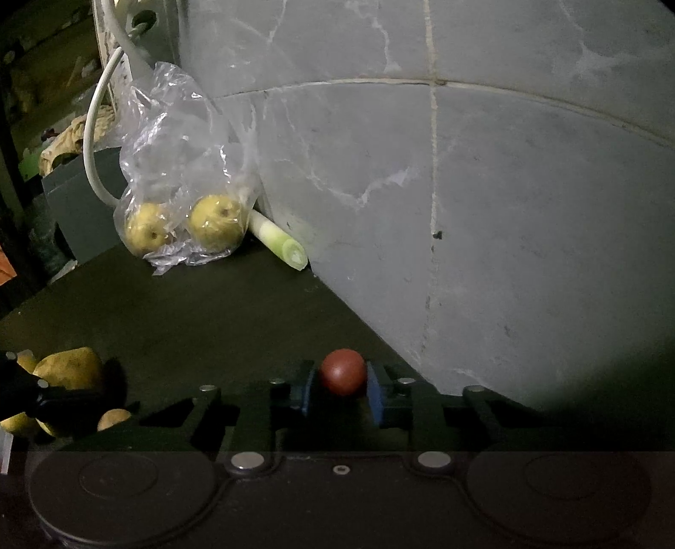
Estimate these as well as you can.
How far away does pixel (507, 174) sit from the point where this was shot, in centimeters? The range from the camera to pixel (507, 174) is 7.8 centimeters.
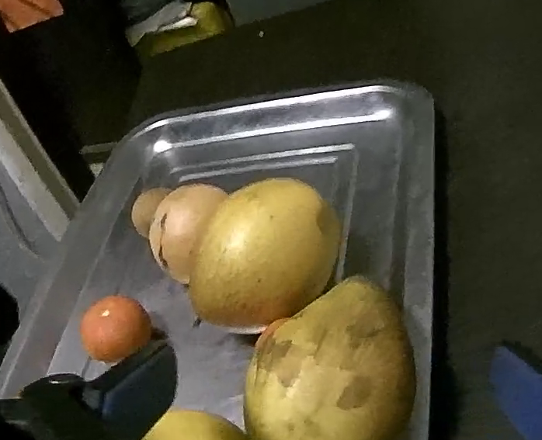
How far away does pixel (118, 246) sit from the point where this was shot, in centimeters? The range from the camera to pixel (118, 246) is 32.6 centimeters.
